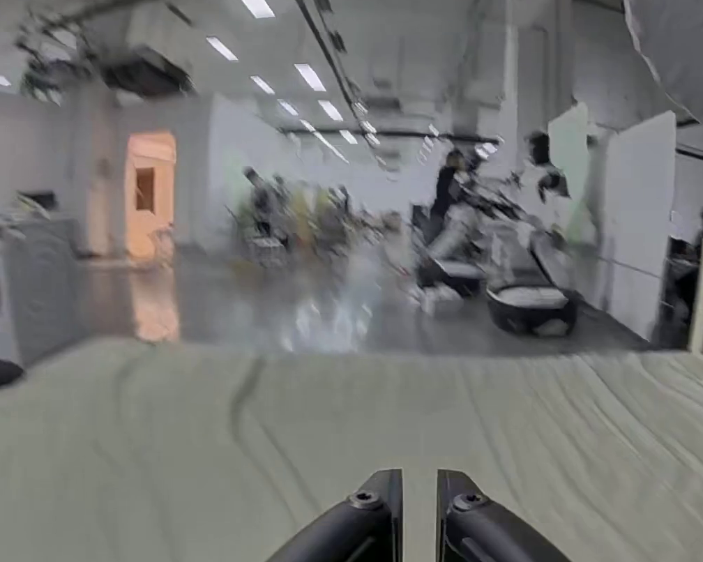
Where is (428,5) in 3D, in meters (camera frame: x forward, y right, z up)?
(5.657, 1.104, 4.724)

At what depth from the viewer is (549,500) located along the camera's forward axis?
44.1cm

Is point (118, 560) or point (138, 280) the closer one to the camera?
point (118, 560)

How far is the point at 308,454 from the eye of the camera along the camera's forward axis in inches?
22.93

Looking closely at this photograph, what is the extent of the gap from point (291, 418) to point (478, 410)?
35.8 cm

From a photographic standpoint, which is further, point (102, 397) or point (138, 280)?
point (138, 280)

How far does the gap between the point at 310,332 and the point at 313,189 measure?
453.2 cm

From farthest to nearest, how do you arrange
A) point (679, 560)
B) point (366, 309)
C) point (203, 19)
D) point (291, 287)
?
point (203, 19) → point (291, 287) → point (366, 309) → point (679, 560)

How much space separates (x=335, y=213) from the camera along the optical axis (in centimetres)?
673.0

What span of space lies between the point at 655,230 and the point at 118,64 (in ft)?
24.254

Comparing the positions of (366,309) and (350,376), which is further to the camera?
(366,309)

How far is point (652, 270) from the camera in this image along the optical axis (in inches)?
91.61

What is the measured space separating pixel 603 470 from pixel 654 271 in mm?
2562

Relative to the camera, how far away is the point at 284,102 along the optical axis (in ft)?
22.908

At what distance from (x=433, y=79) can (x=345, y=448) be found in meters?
7.505

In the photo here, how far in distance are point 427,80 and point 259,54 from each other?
10.345 feet

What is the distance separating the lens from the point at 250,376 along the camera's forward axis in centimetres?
87.9

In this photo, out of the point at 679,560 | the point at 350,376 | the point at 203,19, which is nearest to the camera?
the point at 679,560

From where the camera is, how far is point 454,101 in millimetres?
6777

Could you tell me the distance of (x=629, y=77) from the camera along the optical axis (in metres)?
5.381

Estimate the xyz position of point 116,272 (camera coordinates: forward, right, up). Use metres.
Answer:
(5.405, -3.564, 0.157)

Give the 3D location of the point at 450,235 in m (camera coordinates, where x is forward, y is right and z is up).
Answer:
(4.045, 1.029, 0.486)

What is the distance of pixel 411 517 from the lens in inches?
17.26
